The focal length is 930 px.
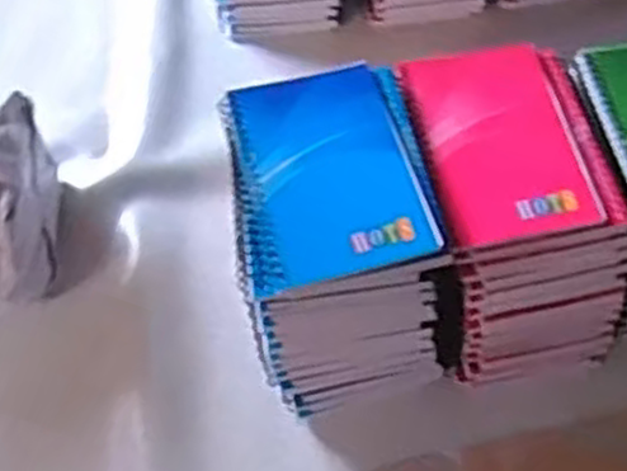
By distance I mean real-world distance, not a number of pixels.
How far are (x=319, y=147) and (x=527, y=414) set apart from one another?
202 mm

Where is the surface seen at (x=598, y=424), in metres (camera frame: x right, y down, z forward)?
(0.165, 0.109, 0.535)

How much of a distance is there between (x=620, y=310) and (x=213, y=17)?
39.5 centimetres

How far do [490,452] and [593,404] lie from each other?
0.070m

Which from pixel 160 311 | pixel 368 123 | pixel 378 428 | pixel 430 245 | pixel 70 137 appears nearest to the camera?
pixel 430 245

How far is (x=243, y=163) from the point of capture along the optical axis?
476 mm

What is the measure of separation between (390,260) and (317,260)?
35 millimetres

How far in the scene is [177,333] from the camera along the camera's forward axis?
1.930 ft

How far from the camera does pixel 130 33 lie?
0.734m

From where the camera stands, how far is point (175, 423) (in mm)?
552

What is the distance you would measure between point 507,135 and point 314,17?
10.87 inches

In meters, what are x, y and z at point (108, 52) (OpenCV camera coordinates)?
(-0.158, -0.142, 0.720)

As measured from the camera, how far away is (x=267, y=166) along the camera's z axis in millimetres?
474

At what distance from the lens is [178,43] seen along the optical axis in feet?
2.357

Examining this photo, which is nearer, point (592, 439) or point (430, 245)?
point (430, 245)

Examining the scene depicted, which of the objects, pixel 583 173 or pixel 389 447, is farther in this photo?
pixel 389 447

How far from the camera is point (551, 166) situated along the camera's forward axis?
0.478 metres

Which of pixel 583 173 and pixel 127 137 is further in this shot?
pixel 127 137

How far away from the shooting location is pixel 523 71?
1.701 feet

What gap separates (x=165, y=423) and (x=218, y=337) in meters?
0.063

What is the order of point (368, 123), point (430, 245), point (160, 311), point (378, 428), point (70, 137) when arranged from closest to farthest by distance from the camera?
point (430, 245) < point (368, 123) < point (378, 428) < point (160, 311) < point (70, 137)

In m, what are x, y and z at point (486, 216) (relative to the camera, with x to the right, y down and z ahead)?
(0.088, -0.010, 0.465)

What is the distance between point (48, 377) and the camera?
0.572m
